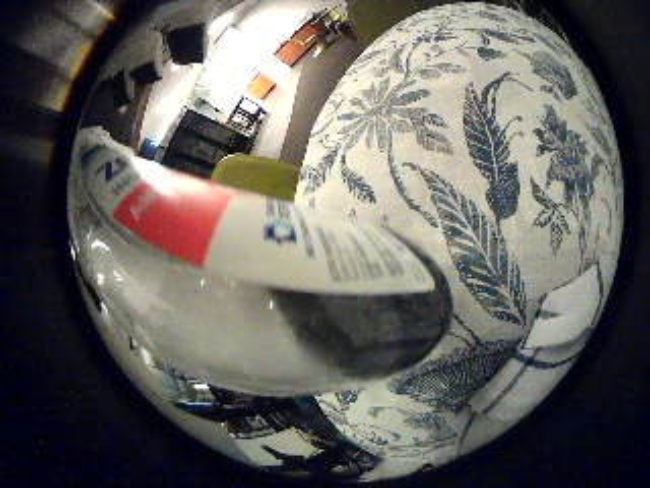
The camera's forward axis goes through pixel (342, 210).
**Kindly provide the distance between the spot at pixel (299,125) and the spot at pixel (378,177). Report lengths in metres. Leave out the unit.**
2.30

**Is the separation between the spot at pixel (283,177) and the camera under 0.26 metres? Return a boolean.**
False

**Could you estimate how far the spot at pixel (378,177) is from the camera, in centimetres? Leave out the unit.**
12

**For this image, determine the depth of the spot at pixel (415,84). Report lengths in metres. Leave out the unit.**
0.12

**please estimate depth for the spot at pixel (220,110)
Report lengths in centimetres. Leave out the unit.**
266

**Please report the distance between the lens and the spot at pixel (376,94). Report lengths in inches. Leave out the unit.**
6

